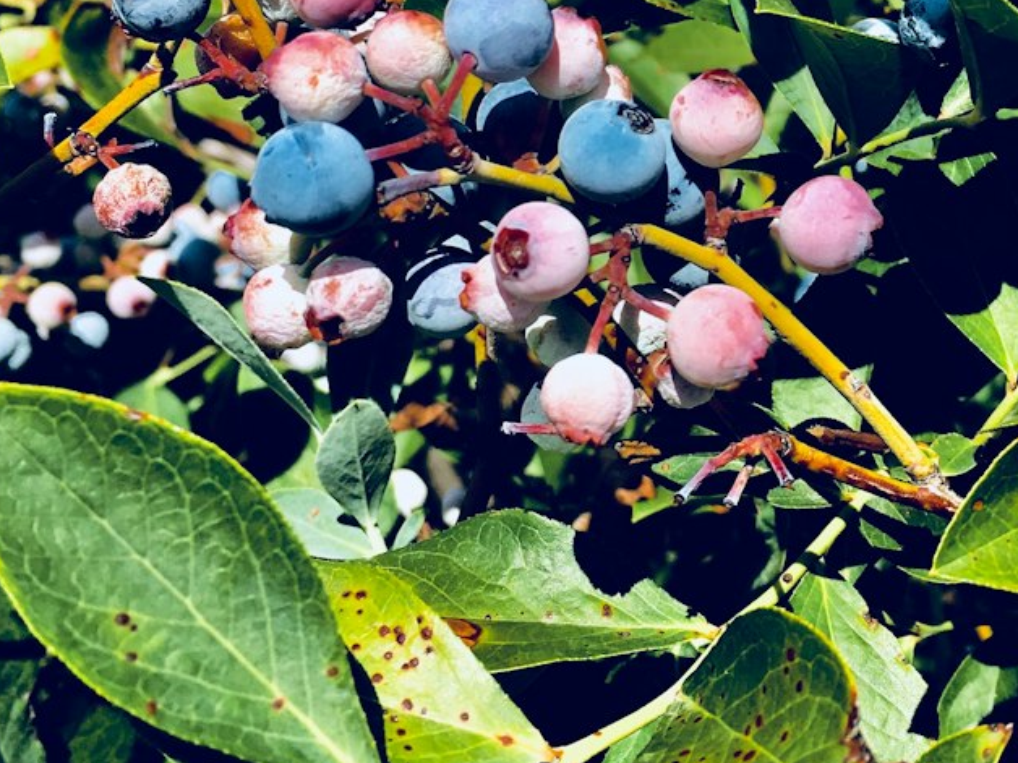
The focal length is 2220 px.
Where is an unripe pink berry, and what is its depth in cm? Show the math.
Location: (827, 224)
Opposite edges: (782, 247), (871, 201)
Span in the image = sqrt((871 - 782)^2 + (247 - 201)^2) = 100 px
Physical span ≈ 1.1 cm
Distance = focal length * physical span / span in the image = 2220 * 1.1 / 100 = 24.4 cm
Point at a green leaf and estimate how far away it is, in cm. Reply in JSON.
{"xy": [161, 577], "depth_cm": 21.6}
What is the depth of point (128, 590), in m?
0.214
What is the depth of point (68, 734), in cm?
30.7
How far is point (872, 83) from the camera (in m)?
0.248
